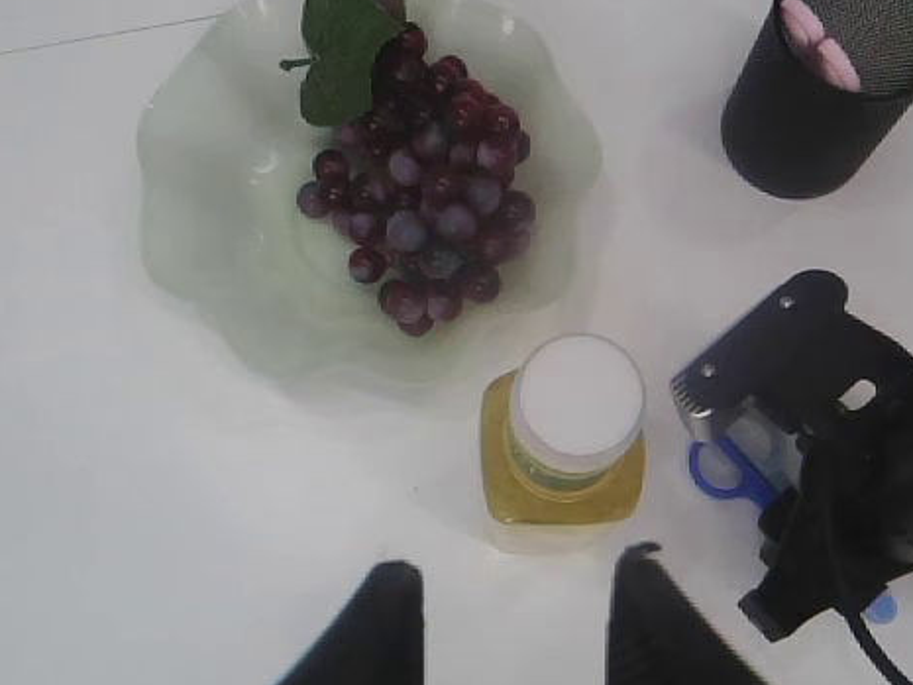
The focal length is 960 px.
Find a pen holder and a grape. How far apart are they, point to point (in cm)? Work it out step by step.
Pen holder: at (859, 34), depth ~ 44.9 cm
Grape: at (313, 207), depth ~ 49.0 cm
Offset across the image ~ 27.0 cm
Depth offset = 49.0 - 44.9 = 4.1 cm
Total distance = sqrt(offset across the image**2 + depth offset**2) = sqrt(27.0**2 + 4.1**2) = 27.3 cm
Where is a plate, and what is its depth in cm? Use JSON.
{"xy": [226, 148], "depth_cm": 49.5}
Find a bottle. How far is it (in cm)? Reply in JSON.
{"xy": [562, 419], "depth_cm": 27.9}
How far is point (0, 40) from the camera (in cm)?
54.5
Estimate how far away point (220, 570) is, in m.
0.473
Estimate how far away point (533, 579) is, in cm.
47.1
